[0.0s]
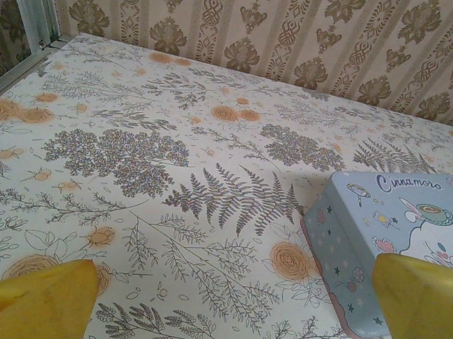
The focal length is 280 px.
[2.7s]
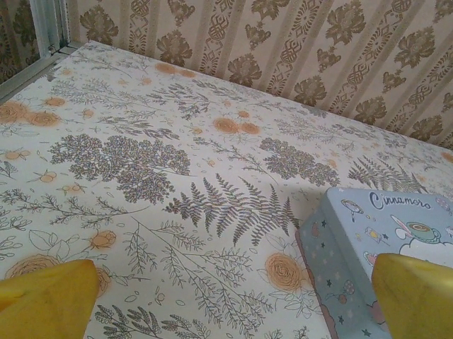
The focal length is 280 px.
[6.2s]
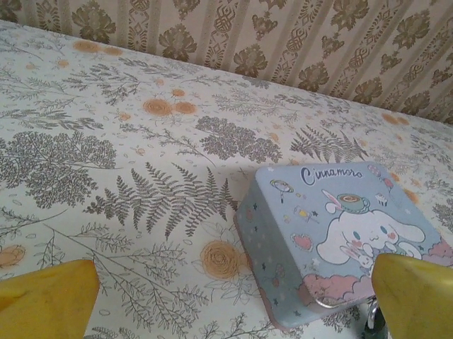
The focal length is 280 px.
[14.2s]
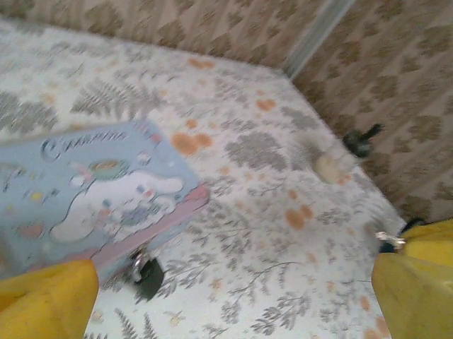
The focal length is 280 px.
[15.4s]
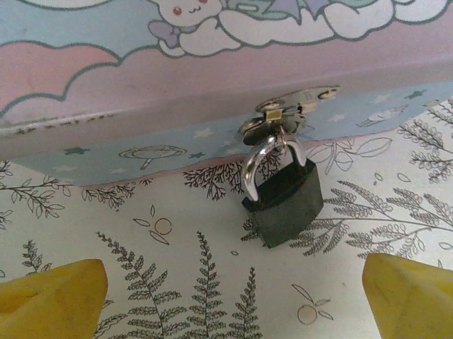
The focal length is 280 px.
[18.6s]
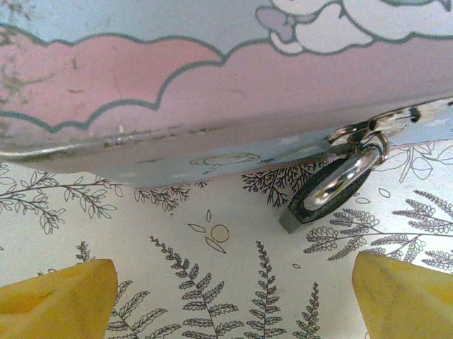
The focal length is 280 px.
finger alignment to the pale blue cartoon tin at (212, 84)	Left: 0.4 centimetres, up: 6.5 centimetres.
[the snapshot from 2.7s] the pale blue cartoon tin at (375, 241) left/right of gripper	Right.
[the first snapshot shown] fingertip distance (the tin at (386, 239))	17.4 centimetres.
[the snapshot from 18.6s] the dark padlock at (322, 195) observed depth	7.7 centimetres.
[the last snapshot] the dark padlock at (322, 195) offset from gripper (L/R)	Right: 2.4 centimetres.
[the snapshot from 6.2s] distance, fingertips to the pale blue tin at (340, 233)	16.9 centimetres.
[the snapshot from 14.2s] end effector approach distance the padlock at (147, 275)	12.2 centimetres.
